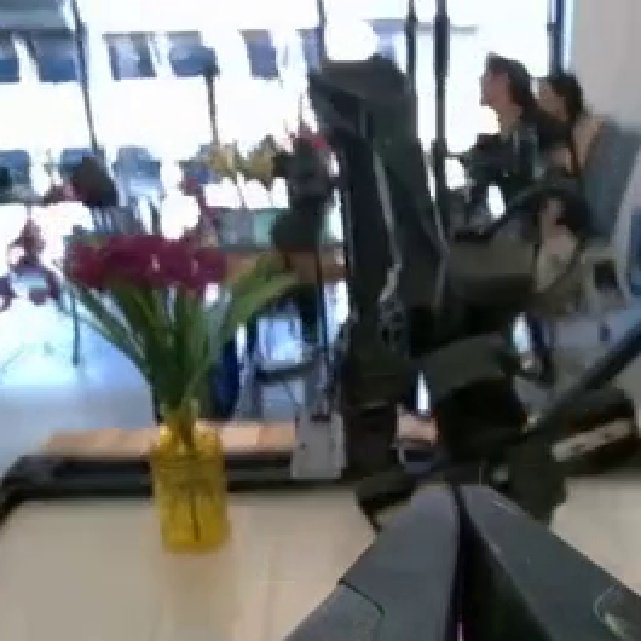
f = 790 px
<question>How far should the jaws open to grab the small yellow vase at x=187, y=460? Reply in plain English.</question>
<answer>It measures about 2.5 inches.</answer>
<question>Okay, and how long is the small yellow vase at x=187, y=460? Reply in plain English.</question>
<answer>Approximately 4.8 inches.</answer>
